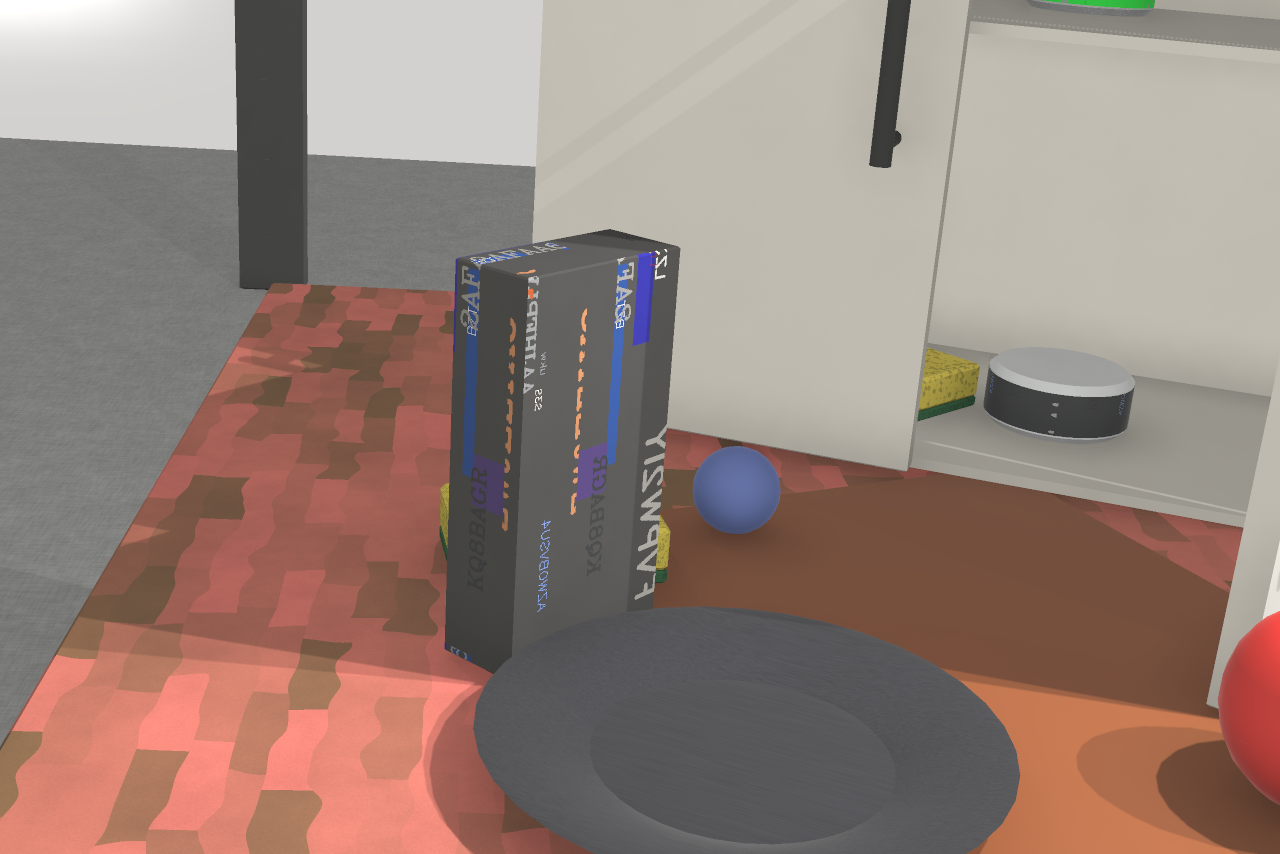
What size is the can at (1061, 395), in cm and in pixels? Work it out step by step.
Physical size ≈ 8.3 cm
Endpoints: (986, 383), (1130, 407)
Apparent size = sqrt((1130 - 986)^2 + (407 - 383)^2) = 146 px
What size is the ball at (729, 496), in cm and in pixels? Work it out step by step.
Physical size ≈ 4.2 cm
Endpoints: (705, 520), (767, 459)
Apparent size = sqrt((767 - 705)^2 + (520 - 459)^2) = 87 px
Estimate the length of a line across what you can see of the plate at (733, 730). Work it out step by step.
Physical size ≈ 19.5 cm
Endpoints: (474, 730), (1006, 730)
Apparent size = 1006 - 474 = 532 px
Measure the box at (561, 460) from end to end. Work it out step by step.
Physical size ≈ 15.6 cm
Endpoints: (557, 630), (568, 237)
Apparent size = sqrt((568 - 557)^2 + (630 - 237)^2) = 393 px
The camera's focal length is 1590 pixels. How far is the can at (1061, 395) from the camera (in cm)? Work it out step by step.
Depth = focal length * physical size / apparent size = 1590 * 8.3 / 146 = 90.4 cm
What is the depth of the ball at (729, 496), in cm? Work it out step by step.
Depth = focal length * physical size / apparent size = 1590 * 4.2 / 87 = 76.8 cm
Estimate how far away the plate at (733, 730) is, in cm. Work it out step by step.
Depth = focal length * physical size / apparent size = 1590 * 19.5 / 532 = 58.3 cm
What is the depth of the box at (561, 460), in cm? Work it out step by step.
Depth = focal length * physical size / apparent size = 1590 * 15.6 / 393 = 63.1 cm
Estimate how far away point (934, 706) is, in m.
0.603
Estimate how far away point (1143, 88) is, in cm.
100.5
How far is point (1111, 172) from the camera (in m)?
1.026
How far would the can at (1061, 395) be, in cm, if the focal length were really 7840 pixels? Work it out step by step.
Depth = focal length * physical size / apparent size = 7840 * 8.3 / 146 = 445.7 cm
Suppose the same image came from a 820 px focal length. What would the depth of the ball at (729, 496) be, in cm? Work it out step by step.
Depth = focal length * physical size / apparent size = 820 * 4.2 / 87 = 39.6 cm
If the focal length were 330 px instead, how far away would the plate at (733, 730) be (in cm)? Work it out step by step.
Depth = focal length * physical size / apparent size = 330 * 19.5 / 532 = 12.1 cm
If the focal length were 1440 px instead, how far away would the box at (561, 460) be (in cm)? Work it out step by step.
Depth = focal length * physical size / apparent size = 1440 * 15.6 / 393 = 57.2 cm
